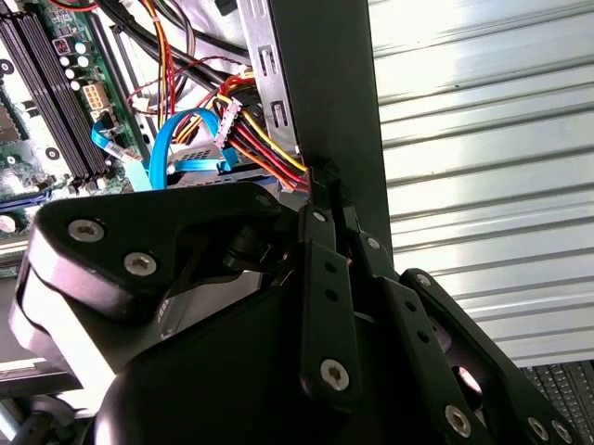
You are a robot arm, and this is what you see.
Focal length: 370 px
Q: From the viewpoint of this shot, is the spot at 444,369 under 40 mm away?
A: no
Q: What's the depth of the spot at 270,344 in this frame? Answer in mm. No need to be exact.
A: 74 mm
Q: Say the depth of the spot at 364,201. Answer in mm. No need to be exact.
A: 176 mm
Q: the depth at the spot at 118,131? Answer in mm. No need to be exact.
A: 321 mm
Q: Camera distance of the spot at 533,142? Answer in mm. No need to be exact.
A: 337 mm
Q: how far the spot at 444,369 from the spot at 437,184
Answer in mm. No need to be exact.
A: 310 mm
